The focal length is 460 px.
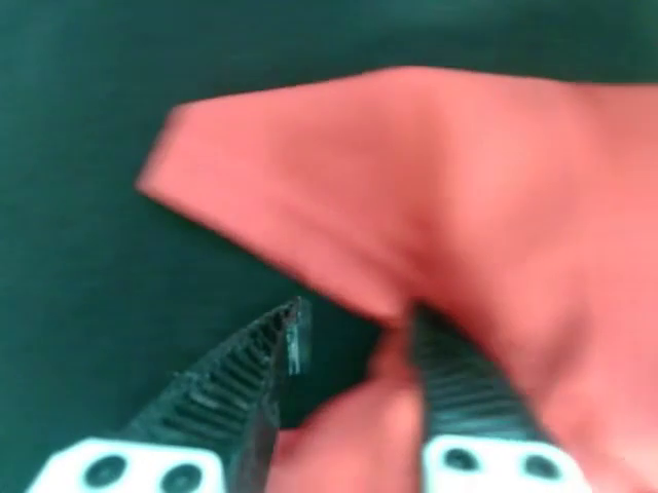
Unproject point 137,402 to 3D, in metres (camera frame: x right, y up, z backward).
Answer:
(-0.056, -0.043, -0.129)

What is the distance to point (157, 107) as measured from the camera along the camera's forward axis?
123 millimetres

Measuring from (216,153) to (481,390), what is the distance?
86 mm

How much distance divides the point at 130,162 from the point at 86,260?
2.9 cm

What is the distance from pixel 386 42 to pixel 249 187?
5.3 centimetres

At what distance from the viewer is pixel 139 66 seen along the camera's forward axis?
0.121 m

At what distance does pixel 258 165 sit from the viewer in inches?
4.83

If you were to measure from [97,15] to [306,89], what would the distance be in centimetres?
5.7

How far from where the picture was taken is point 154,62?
121 millimetres

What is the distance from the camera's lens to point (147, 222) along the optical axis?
0.125 metres

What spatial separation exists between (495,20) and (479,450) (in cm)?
10.9

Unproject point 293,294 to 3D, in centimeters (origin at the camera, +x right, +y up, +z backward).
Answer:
(-1.3, -1.3, -12.5)

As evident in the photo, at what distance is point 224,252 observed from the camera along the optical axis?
12.4 centimetres

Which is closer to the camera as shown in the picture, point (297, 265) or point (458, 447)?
point (458, 447)

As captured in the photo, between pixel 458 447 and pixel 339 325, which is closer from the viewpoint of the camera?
pixel 458 447

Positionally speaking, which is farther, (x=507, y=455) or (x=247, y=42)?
(x=247, y=42)

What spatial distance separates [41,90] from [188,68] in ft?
0.125

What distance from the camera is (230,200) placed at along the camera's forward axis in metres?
0.122

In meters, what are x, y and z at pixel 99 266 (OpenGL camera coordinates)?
(-0.065, -0.005, -0.125)

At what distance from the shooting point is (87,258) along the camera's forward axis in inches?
4.92

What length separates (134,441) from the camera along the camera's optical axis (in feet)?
0.267
